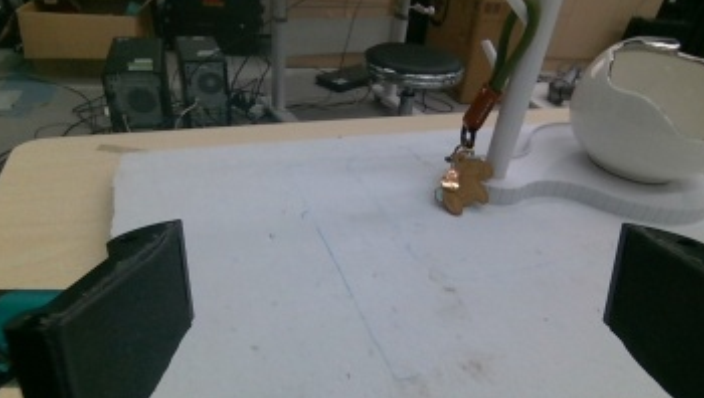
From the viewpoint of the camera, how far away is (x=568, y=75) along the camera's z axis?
8.999 feet

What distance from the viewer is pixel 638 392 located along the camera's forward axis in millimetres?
214

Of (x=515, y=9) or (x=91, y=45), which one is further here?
(x=91, y=45)

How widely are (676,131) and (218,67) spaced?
150.3cm

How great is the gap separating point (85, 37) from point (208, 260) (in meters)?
2.285

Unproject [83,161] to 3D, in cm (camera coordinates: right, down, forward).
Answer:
(-23.1, -3.2, 37.4)

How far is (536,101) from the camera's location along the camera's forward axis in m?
2.518

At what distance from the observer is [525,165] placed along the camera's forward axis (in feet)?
1.272

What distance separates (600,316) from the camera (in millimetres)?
257

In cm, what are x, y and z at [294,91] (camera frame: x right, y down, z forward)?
(-29.8, -55.8, 228.2)

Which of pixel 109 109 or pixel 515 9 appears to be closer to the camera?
pixel 515 9

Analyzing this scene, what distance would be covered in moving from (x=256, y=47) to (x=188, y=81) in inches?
45.67

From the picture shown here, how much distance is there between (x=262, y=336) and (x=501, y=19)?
2.221 metres

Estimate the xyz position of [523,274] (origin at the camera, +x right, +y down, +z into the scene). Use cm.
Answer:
(11.2, 4.9, 28.2)

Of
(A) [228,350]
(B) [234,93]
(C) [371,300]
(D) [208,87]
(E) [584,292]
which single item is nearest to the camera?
(A) [228,350]

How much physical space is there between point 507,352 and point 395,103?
1.973 meters

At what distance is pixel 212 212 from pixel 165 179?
5.6cm

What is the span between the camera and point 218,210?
304 mm

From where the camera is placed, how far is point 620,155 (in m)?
0.363

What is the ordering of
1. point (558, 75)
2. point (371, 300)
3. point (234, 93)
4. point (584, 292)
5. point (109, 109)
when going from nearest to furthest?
point (371, 300)
point (584, 292)
point (109, 109)
point (234, 93)
point (558, 75)

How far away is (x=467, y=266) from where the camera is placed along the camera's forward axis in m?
0.283

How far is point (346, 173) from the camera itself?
36.5cm
